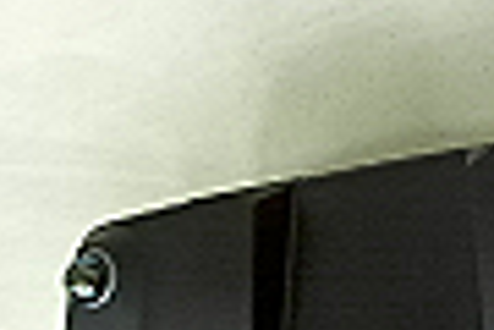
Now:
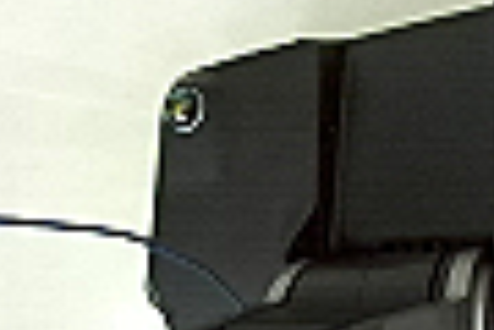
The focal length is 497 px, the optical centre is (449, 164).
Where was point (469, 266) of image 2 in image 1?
out of view
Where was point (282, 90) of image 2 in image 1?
[210, 256]
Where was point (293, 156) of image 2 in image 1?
out of view
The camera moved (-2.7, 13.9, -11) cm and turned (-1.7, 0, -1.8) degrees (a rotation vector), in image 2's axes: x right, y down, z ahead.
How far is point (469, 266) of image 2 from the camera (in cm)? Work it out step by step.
In image 1: out of view, so can't triangulate
Depth by eye ~ 34.9 cm
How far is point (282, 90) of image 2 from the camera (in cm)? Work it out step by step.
In image 1: (210, 256)
Lens distortion: small
Corrected for the turn = (210, 256) rotated by (1.7, 0, 1.8) degrees = (209, 233)
Disparity in y = 233 - 90 = 143 px
Pixels from centre = 233 - 164 = 69 px
Depth = (focal length * move down - pixels from centre * move ahead) / disparity = (497 * 13.9 - 69 * (-11)) / 143 = (6908.3 - (-759)) / 143 = 7667.3 / 143 = 53.6 cm
